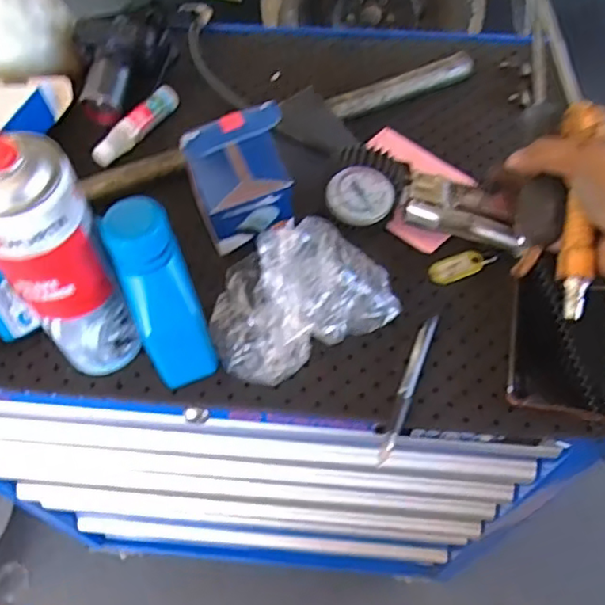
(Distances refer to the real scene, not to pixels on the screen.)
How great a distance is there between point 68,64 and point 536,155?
0.486 meters

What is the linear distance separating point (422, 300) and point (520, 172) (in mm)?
133

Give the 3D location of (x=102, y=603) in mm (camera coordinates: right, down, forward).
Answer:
(-417, 628, 1288)

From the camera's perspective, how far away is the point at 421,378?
485mm

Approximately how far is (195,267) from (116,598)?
3.378 feet

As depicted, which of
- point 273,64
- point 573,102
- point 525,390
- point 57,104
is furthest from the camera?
point 273,64

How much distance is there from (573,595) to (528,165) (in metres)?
1.139

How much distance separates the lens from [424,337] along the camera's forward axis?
49.2cm

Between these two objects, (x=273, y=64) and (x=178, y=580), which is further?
(x=178, y=580)

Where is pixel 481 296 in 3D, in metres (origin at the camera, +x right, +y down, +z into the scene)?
(0.150, -0.005, 0.516)

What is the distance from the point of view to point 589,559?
1.230 metres

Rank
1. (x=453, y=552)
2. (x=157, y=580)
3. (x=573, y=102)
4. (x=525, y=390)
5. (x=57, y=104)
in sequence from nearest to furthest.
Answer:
(x=573, y=102) → (x=525, y=390) → (x=57, y=104) → (x=453, y=552) → (x=157, y=580)

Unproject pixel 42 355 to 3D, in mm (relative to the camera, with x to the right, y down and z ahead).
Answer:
(-209, 42, 497)

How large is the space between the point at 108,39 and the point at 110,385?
0.352 m

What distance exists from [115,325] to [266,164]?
0.562 feet

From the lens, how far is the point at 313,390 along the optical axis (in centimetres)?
48.1

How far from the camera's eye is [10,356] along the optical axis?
0.499 metres

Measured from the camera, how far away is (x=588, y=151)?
394 mm

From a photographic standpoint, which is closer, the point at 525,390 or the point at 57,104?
the point at 525,390

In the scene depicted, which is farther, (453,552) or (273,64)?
(453,552)

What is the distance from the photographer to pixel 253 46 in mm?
680

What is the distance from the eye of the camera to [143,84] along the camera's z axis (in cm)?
63.6

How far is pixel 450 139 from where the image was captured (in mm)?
622
